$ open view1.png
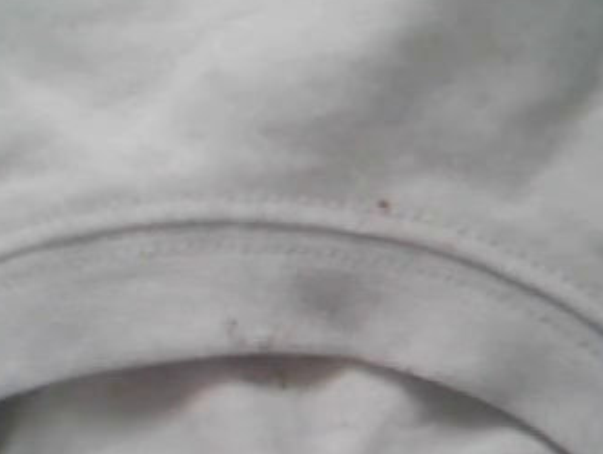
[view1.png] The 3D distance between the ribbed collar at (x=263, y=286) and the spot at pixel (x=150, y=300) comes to 15 mm.
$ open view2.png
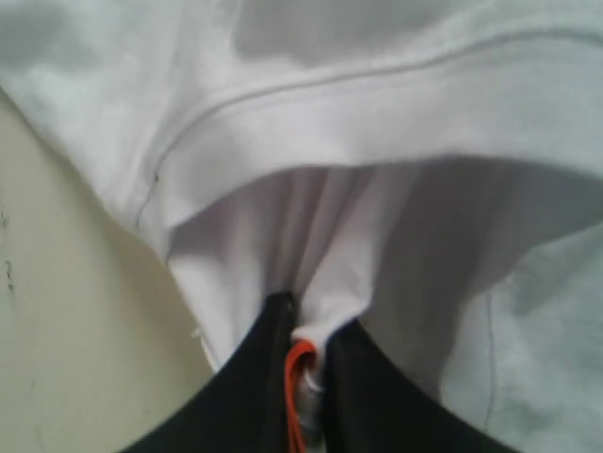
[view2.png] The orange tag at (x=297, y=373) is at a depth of 88 mm.
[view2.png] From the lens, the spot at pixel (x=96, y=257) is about 193 mm away.
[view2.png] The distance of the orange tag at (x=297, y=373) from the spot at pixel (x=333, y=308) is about 21 mm.
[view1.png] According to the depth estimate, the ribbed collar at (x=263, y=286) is 120 mm from the camera.
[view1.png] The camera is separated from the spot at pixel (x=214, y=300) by 119 mm.
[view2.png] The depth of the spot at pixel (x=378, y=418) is 66 mm.
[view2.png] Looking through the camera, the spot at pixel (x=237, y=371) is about 82 mm away.
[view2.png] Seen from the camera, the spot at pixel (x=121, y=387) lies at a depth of 193 mm.
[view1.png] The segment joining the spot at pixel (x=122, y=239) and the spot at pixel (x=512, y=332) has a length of 54 mm.
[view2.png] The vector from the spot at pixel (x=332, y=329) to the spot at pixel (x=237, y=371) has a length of 23 mm.
